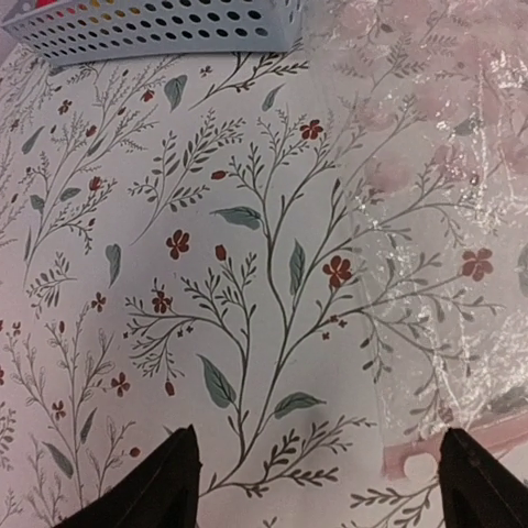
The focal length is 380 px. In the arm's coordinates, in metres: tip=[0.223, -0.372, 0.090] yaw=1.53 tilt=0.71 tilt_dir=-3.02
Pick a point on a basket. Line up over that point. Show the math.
Basket: at (70, 32)
Going straight down, the gripper lands at: (344, 407)
Error right in the image: about -0.211 m
Error up in the image: about 0.264 m
Image right, in the arm's axes = (cos(yaw), sin(yaw)) = (cos(1.53), sin(1.53)) = (0.041, 0.999)
Image up, in the arm's axes = (-sin(yaw), cos(yaw)) = (-0.999, 0.041)
Move = error right * image right + error up * image up = -0.211 * (0.041, 0.999) + 0.264 * (-0.999, 0.041) = (-0.272, -0.200) m
Target = tip + move = (0.223, -0.372) + (-0.272, -0.200) = (-0.049, -0.572) m
Length of the move = sqrt((-0.272)^2 + (-0.200)^2) = 0.338 m
Already lined up (within 0.02 m)? 0.338 >= 0.02, so no
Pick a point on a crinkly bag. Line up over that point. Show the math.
Crinkly bag: at (503, 158)
Going straight down, the gripper lands at: (344, 407)
Error right in the image: about 0.096 m
Error up in the image: about 0.132 m
Image right, in the arm's axes = (cos(yaw), sin(yaw)) = (cos(1.53), sin(1.53)) = (0.041, 0.999)
Image up, in the arm's axes = (-sin(yaw), cos(yaw)) = (-0.999, 0.041)
Move = error right * image right + error up * image up = 0.096 * (0.041, 0.999) + 0.132 * (-0.999, 0.041) = (-0.128, 0.101) m
Target = tip + move = (0.223, -0.372) + (-0.128, 0.101) = (0.095, -0.271) m
Length of the move = sqrt((-0.128)^2 + 0.101^2) = 0.163 m
Already lined up (within 0.02 m)? 0.163 >= 0.02, so no
